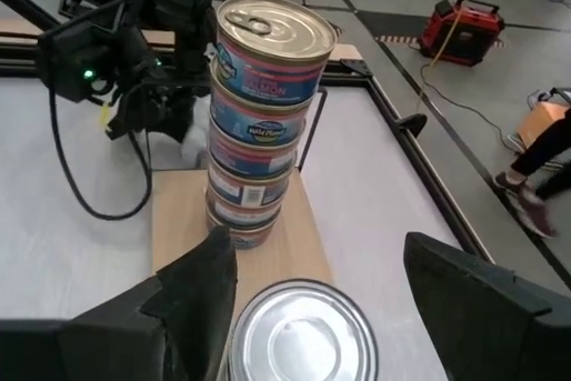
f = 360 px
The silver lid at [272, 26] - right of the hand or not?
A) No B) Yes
A
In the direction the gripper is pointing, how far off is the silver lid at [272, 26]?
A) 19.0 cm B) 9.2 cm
A
